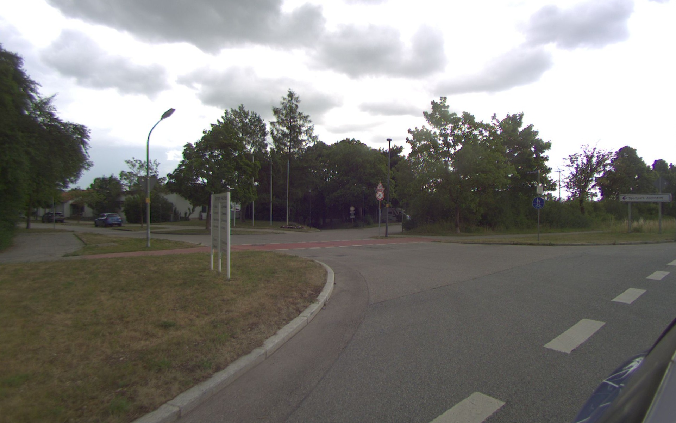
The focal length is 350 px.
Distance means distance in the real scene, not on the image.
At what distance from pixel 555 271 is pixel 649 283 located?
5.72 ft

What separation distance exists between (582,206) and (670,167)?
2711 cm

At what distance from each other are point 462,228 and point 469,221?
0.99 m

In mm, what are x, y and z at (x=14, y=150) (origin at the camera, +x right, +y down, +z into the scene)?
(-12884, -2211, 14111)

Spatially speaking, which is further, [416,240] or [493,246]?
[416,240]

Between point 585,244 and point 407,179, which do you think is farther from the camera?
point 407,179

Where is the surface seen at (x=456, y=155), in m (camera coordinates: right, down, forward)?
(9.37, -3.77, 26.60)

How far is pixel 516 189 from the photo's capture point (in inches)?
1238

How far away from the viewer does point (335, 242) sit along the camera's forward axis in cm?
1756

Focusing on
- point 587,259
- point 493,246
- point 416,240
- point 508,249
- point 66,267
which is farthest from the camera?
point 416,240

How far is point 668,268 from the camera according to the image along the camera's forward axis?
28.9ft

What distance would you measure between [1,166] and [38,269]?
31.6 ft

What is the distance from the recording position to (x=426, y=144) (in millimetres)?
26819

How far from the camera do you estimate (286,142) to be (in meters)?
41.6

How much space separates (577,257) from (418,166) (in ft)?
73.7

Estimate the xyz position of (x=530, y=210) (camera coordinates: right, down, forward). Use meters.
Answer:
(17.24, 0.26, 30.64)

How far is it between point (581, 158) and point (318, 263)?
38316 millimetres

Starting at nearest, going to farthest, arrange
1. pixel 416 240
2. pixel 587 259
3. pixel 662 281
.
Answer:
pixel 662 281 < pixel 587 259 < pixel 416 240

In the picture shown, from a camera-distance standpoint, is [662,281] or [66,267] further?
[66,267]

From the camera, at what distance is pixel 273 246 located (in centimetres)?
1566

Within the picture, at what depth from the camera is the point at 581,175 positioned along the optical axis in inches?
1414

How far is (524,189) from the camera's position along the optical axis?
30.3 metres

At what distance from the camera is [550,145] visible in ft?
101
